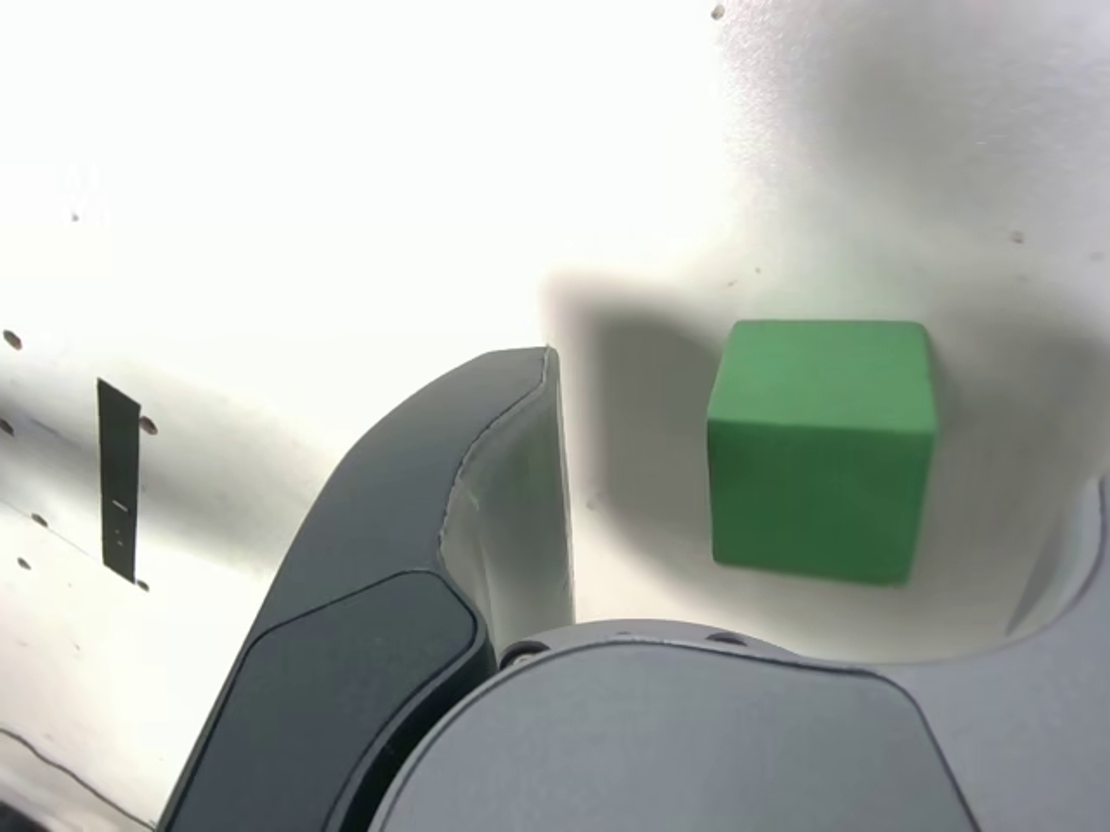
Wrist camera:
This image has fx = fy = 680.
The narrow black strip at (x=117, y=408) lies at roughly 27 cm from the camera.
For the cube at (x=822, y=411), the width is 4 cm.
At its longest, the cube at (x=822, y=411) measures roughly 5 cm.
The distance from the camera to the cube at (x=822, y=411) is 12 cm.
